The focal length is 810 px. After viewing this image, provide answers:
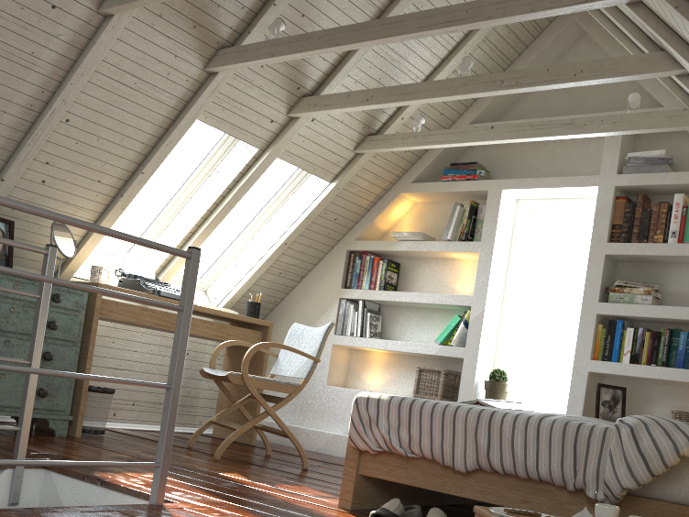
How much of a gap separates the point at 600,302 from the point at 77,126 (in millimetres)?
2831

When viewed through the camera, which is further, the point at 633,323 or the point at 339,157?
the point at 339,157

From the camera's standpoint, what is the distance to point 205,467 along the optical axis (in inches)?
141

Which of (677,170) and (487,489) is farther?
(677,170)

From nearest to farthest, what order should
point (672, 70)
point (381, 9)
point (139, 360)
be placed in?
point (672, 70) → point (381, 9) → point (139, 360)

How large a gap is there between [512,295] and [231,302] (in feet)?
6.20

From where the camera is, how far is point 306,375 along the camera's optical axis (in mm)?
4181

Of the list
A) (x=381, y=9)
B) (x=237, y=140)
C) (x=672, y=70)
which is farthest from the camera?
(x=237, y=140)

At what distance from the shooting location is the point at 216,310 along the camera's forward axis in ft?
16.0

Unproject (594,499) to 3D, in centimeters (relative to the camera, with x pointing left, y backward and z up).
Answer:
(-75, -231, -71)

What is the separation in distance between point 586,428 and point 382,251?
3.12 meters

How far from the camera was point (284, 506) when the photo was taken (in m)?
2.79

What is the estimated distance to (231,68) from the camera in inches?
159

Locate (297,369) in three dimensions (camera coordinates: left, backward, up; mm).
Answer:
(257, -4353, -603)

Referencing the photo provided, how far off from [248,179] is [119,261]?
1039mm

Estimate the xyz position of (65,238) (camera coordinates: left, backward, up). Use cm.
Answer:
(142, -422, 9)

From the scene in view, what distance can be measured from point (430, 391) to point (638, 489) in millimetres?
2606

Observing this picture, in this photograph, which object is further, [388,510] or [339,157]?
[339,157]

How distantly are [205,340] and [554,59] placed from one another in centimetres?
287

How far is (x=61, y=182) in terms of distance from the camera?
4214mm

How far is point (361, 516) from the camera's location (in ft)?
9.23

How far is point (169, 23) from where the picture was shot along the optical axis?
385 cm

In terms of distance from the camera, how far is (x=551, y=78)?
3.60 metres
